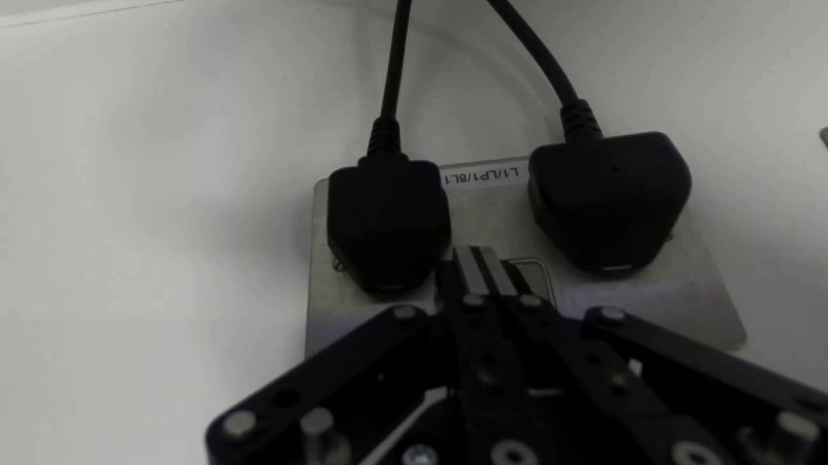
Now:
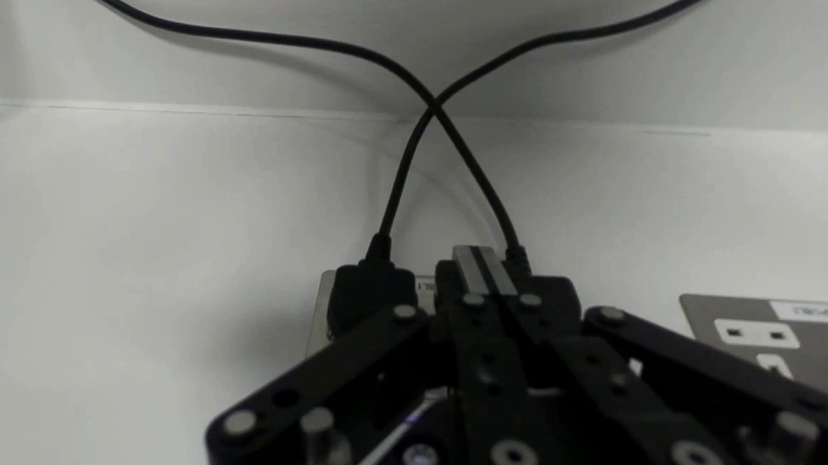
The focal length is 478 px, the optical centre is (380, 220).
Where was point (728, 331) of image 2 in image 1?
out of view
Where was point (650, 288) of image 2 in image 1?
[776, 130]
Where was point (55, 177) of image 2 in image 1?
out of view
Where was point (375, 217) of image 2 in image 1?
[373, 95]
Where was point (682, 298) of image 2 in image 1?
[823, 133]
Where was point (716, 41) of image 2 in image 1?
out of view
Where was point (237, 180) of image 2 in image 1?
[188, 82]
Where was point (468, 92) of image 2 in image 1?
out of view
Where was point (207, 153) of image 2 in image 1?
[147, 55]
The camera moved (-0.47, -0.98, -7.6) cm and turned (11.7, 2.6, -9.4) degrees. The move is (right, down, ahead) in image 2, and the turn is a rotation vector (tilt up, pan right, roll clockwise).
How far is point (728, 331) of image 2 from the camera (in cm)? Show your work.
In image 1: out of view, so can't triangulate
Depth by eye ≈ 25.7 cm
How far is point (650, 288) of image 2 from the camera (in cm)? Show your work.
In image 1: (776, 130)
Lens distortion: small
With the camera's turn undone = (776, 130) rotated by (-11.7, -2.6, 9.4) degrees = (741, 291)
Shift in x = 741 - 650 = 91 px
Pixels from centre = 741 - 380 = 361 px
Depth = (focal length × move right - pixels from centre × move ahead) / shift = (478 × (-0.47) - 361 × (-7.6)) / 91 = (-224.66 - (-2743.6)) / 91 = 2518.94 / 91 = 27.7 cm
